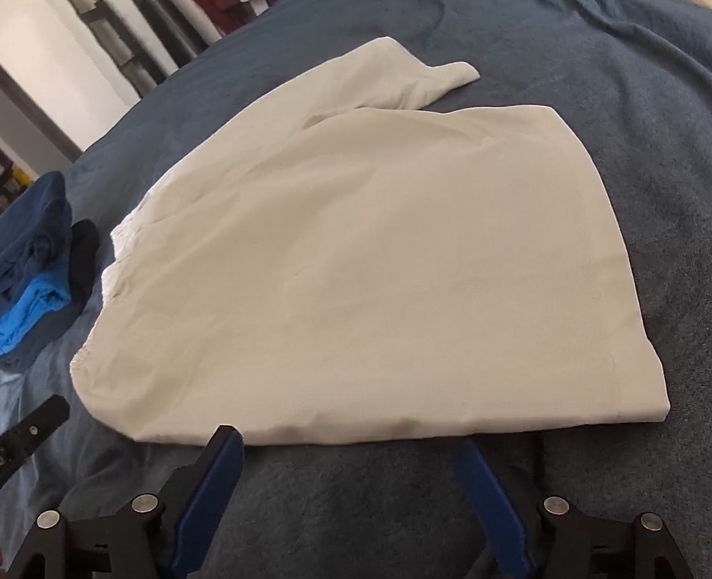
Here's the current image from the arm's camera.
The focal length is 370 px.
1. Depth ordering question: the point at [325, 568] in front of the point at [332, 282] relative to the camera?
Yes.
2. Depth ordering question: the point at [289, 492] in front of the point at [446, 81] relative to the camera?
Yes.
3. Depth ordering question: the point at [235, 281] in front of the point at [634, 527] relative to the camera?
No.
4. Let me know the depth of the point at [459, 162]. Answer in cm.
17.9
